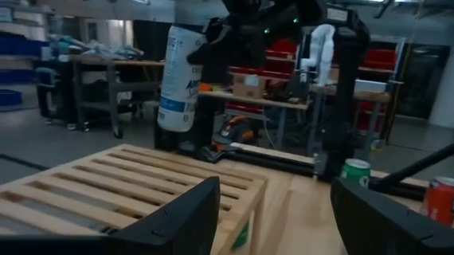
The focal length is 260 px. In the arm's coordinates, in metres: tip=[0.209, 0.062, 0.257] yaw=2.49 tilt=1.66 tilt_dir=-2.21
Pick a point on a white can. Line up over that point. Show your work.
White can: pixel (181, 78)
Going straight down, the gripper lands: below the picture
Offset right in the picture ~ -0.131 m
Offset up in the picture ~ 0.300 m
Picture right, in the arm's axes = (cos(yaw), sin(yaw)) = (cos(2.49), sin(2.49)) = (-0.795, 0.606)
Picture up, in the arm's axes = (-sin(yaw), cos(yaw)) = (-0.606, -0.795)
Move = offset right * picture right + offset up * picture up = -0.131 * (-0.795, 0.606) + 0.300 * (-0.606, -0.795) = (-0.078, -0.318) m
New position = tip + move = (0.209, 0.062) + (-0.078, -0.318) = (0.131, -0.256) m
Distance to move = sqrt((-0.078)**2 + (-0.318)**2) = 0.327 m
Lined up before the move (within 0.02 m)? 0.327 >= 0.02, so no
